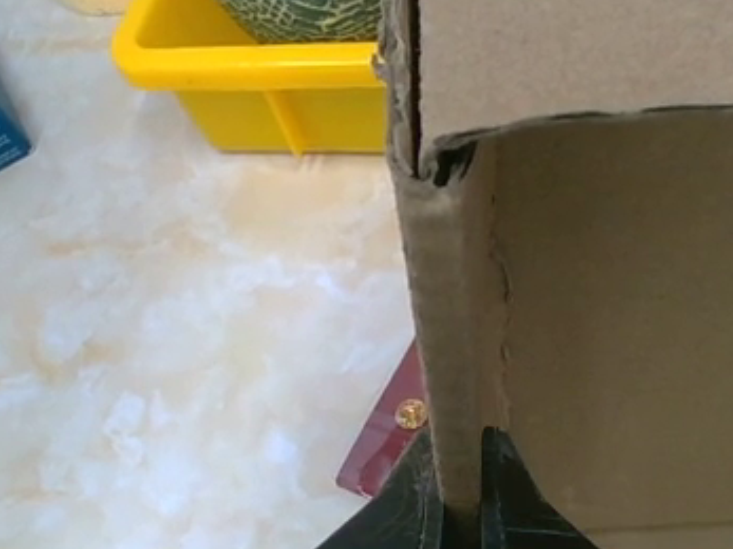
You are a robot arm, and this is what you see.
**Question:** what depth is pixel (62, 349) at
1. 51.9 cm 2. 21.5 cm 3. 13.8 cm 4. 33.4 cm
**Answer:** 4. 33.4 cm

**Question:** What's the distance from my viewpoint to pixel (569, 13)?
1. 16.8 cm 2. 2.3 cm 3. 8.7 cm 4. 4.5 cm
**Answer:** 3. 8.7 cm

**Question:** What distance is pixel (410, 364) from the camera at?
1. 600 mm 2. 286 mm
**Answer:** 2. 286 mm

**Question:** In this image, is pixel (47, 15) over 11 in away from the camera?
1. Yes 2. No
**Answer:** 1. Yes

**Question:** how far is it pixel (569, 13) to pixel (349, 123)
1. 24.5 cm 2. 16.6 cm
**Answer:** 1. 24.5 cm

